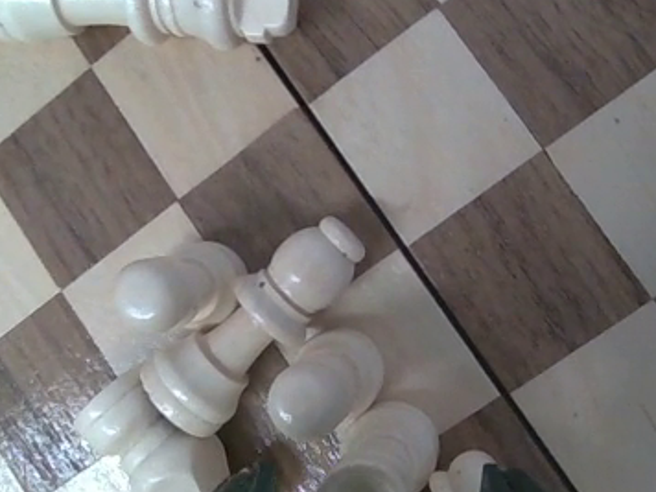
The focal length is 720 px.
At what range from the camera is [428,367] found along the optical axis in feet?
0.41

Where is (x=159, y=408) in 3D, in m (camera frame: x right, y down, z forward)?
(-0.027, 0.026, 0.118)

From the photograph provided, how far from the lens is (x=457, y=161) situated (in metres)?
0.12

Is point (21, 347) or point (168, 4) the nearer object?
point (168, 4)

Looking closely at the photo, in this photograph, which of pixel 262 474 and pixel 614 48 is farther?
pixel 614 48

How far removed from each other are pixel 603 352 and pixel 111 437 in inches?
3.25

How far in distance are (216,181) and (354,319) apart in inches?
1.40

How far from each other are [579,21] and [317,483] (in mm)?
92

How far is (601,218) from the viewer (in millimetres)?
118

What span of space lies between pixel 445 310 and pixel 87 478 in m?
0.08

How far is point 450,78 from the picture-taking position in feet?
0.40

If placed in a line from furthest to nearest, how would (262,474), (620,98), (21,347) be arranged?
(21,347) → (620,98) → (262,474)

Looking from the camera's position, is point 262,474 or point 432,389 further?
point 432,389

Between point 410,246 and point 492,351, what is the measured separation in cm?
2.3

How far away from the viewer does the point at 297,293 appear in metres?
0.12

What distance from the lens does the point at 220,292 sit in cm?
12.3

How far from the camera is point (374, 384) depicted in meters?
0.12

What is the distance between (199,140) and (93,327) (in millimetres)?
41

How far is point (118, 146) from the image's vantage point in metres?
0.14

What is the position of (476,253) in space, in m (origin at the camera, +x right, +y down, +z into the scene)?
(0.025, 0.001, 0.122)

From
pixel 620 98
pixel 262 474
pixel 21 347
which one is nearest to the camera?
pixel 262 474

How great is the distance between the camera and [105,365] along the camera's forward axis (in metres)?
0.14

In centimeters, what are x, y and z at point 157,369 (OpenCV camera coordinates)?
(-2.8, 2.0, 11.9)
